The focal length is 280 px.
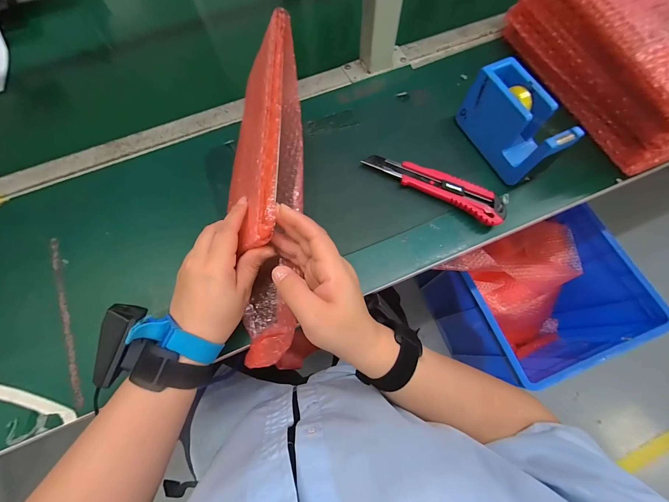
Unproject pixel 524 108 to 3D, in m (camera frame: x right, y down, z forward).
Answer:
(0.208, -0.156, 0.308)

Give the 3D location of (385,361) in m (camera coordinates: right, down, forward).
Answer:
(0.044, 0.095, 0.244)

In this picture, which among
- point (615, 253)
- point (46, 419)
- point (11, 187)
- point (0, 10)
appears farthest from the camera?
point (615, 253)

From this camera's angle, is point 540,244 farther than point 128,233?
Yes

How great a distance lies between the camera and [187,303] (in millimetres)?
251

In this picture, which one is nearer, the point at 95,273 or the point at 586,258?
the point at 95,273

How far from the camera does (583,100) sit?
384mm

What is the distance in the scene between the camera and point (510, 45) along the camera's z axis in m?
0.443

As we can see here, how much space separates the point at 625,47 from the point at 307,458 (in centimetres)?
51.6

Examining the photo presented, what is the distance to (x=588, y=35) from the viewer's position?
1.137 ft

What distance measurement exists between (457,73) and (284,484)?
0.538 metres

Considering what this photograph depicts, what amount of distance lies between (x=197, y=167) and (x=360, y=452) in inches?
14.81

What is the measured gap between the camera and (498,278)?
0.796 m

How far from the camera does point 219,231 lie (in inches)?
10.43

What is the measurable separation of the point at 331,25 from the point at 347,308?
2.676ft

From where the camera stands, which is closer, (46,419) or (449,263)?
(46,419)

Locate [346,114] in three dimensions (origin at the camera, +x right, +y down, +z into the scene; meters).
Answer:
(0.018, -0.197, 0.407)

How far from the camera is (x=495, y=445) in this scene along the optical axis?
24.8 centimetres

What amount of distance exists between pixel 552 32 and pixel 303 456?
1.875 feet

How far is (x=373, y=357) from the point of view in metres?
0.240

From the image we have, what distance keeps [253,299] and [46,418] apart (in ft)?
0.774

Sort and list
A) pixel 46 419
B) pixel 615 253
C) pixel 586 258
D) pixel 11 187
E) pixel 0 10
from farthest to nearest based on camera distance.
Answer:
pixel 586 258 → pixel 615 253 → pixel 0 10 → pixel 11 187 → pixel 46 419

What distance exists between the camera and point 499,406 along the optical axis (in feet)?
0.880
